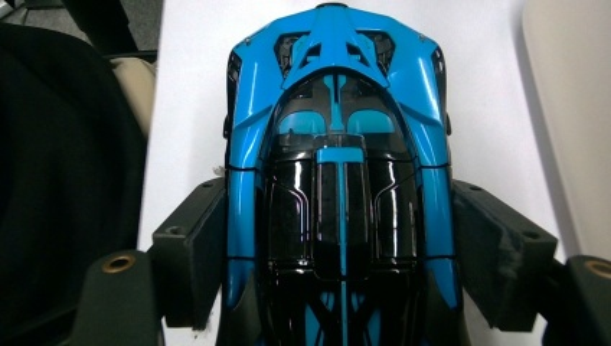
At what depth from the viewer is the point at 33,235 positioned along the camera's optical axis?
18.8cm

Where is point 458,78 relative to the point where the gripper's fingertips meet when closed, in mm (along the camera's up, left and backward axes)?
(53, -67, -42)

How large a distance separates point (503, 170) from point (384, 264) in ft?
0.332

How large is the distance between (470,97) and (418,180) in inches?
3.93

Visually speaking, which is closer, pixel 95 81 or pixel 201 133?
pixel 201 133

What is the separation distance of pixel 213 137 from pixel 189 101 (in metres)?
0.024

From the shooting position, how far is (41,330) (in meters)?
0.187

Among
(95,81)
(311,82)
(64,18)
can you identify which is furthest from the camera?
(64,18)

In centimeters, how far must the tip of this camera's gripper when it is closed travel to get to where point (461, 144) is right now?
7.3

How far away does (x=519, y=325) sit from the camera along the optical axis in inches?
2.55

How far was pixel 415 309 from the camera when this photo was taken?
0.229ft

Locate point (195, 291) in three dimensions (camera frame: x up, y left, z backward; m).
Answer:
(-0.024, 0.022, -0.062)

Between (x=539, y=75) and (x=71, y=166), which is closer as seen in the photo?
(x=539, y=75)

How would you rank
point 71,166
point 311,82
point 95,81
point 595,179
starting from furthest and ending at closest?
point 95,81, point 71,166, point 595,179, point 311,82

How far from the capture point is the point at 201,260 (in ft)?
0.207

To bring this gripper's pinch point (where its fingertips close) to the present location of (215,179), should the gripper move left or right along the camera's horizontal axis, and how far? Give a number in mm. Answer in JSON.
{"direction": "left", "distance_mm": 34}

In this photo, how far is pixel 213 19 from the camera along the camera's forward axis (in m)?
0.171

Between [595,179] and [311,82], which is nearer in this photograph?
[311,82]

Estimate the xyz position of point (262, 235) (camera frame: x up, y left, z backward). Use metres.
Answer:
(-0.015, 0.010, -0.074)

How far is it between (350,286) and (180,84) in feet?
0.443

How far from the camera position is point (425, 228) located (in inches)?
2.91

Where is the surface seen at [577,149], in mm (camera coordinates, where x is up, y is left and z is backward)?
(10, -112, -128)

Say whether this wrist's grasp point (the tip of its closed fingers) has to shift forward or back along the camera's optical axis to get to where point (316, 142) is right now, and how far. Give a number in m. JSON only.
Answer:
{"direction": "back", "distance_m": 0.036}

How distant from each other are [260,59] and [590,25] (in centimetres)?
17.5

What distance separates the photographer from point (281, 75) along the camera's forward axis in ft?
0.279

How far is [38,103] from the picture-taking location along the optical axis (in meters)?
0.214

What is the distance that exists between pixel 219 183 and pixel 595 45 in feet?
0.624
